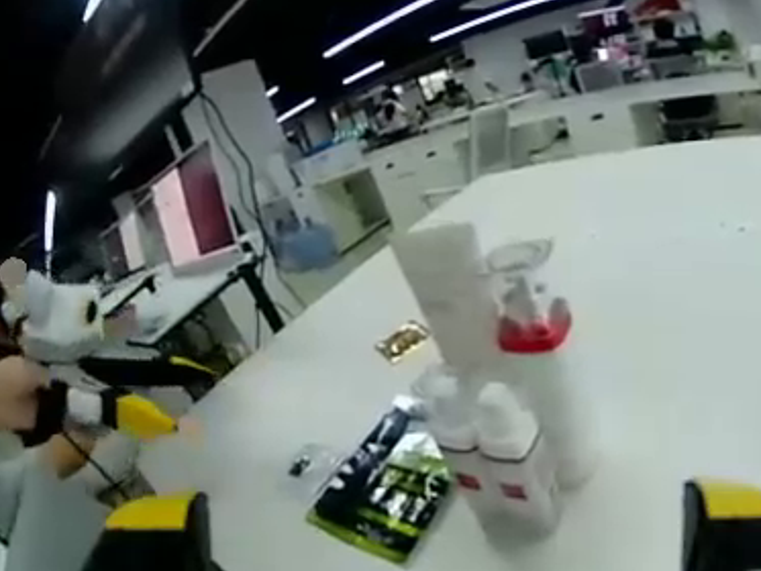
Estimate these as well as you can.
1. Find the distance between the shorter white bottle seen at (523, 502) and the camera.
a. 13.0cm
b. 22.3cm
b. 22.3cm
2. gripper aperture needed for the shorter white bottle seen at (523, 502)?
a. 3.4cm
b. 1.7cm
a. 3.4cm
